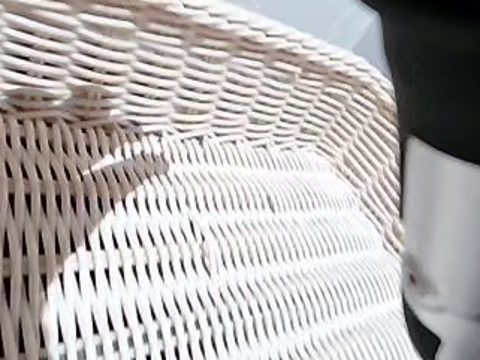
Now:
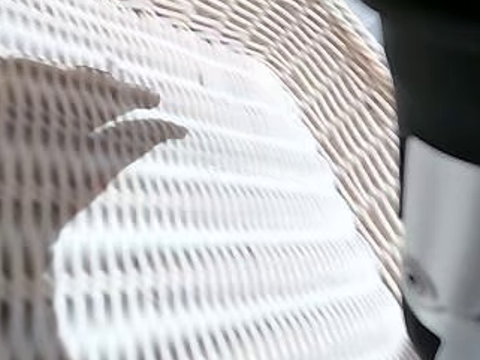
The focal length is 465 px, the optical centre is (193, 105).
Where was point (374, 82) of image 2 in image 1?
hidden
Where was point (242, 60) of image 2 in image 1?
[297, 157]
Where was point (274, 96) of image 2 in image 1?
[333, 191]
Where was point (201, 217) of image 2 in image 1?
out of view
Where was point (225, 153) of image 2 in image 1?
[313, 292]
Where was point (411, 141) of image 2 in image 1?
on the gripper
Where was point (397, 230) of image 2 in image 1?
out of view
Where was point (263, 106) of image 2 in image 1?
[328, 210]
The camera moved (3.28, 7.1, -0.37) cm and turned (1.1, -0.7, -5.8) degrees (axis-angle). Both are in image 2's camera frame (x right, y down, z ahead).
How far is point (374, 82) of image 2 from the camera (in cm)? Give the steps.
In image 1: hidden, so can't triangulate
Depth: about 27.2 cm
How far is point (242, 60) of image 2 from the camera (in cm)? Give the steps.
In image 1: (297, 157)
Lens distortion: small
Without the rotation = (297, 157) rotated by (-1.1, 0.7, 5.8) degrees = (297, 177)
Parallax in y = 177 - 60 = 117 px
Pixels from centre = 177 - 105 = 72 px
Depth = (focal length * move down - pixels from centre * move ahead) / parallax = (465 * 7.1 - 72 * (-0.37)) / 117 = (3301.5 - (-26.64)) / 117 = 3328.14 / 117 = 28.4 cm
